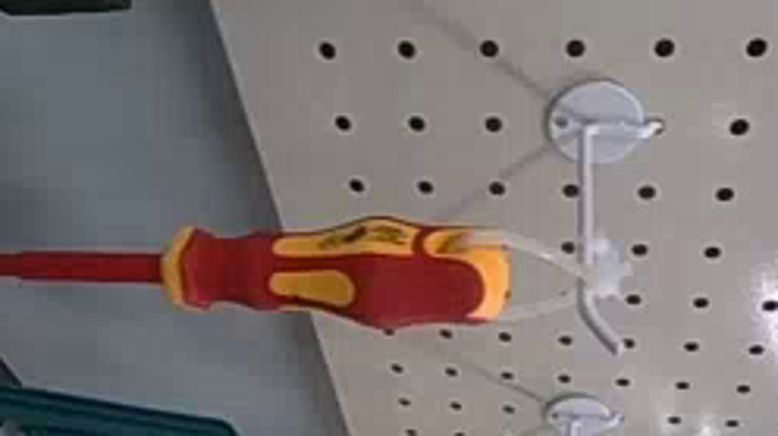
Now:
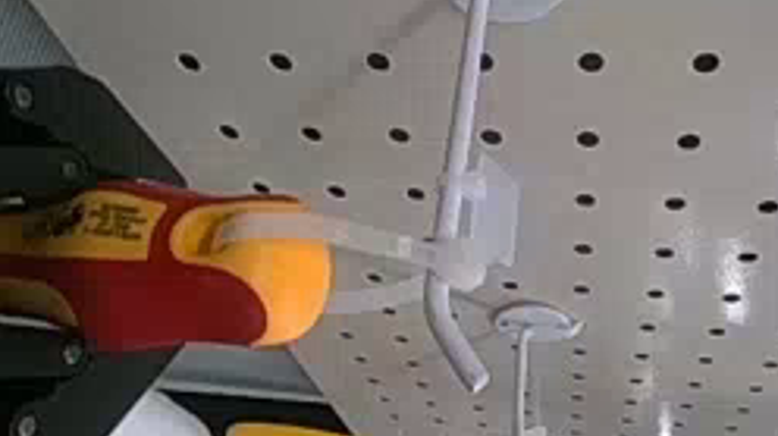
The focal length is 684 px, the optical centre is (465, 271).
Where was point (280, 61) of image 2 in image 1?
[425, 186]
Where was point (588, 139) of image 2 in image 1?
[639, 250]
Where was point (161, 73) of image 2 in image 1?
[331, 193]
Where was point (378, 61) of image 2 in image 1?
[496, 188]
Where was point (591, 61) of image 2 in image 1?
[647, 191]
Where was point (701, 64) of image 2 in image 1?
[721, 195]
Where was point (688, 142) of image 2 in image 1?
[711, 253]
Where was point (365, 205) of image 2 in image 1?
hidden
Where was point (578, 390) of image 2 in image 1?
out of view
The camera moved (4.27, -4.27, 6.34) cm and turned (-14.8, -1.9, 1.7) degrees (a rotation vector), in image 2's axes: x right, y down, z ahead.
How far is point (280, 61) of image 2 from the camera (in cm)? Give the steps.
Match in image 1: (425, 186)
Lens distortion: small
With the camera's turn undone = (425, 186) rotated by (14.8, 1.9, -1.7) degrees = (440, -2)
Disparity in x = 440 - 280 = 160 px
Pixels from centre = 440 - 465 = -25 px
Depth = (focal length × move right - pixels from centre × move ahead) / disparity = (684 × 4.27 - (-25) × 6.34) / 160 = (2920.68 - (-158.5)) / 160 = 3079.18 / 160 = 19.2 cm
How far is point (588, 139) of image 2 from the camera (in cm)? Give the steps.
Match in image 1: (639, 250)
Lens distortion: small
With the camera's turn undone = (639, 250) rotated by (14.8, 1.9, -1.7) degrees = (668, 61)
Disparity in x = 668 - 588 = 80 px
Pixels from centre = 668 - 465 = 203 px
Depth = (focal length × move right - pixels from centre × move ahead) / disparity = (684 × 4.27 - 203 × 6.34) / 80 = (2920.68 - 1287.02) / 80 = 1633.66 / 80 = 20.4 cm
